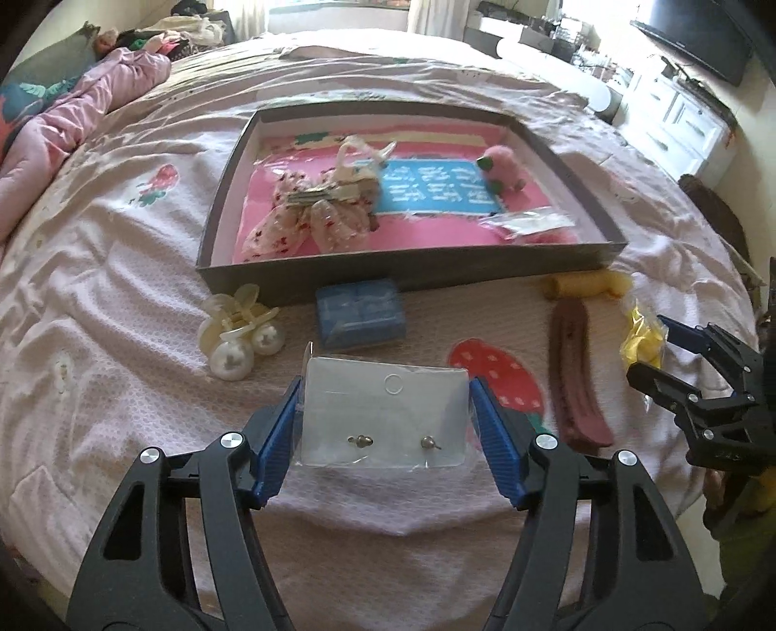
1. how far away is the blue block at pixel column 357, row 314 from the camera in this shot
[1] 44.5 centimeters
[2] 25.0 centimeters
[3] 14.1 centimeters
[3]
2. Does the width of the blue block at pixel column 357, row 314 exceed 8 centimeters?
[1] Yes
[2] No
[2]
